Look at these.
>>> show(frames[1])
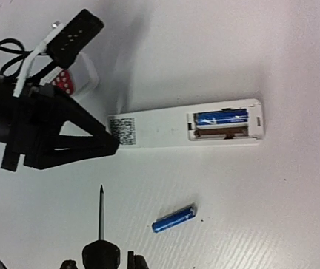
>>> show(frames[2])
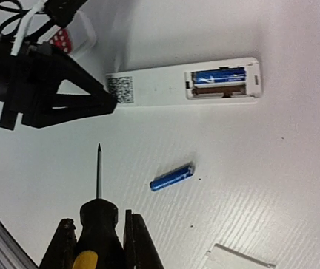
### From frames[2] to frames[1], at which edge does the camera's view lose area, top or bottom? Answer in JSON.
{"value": "bottom"}

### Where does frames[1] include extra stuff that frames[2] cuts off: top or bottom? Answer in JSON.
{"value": "top"}

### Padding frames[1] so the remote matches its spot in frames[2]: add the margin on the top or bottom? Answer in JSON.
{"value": "bottom"}

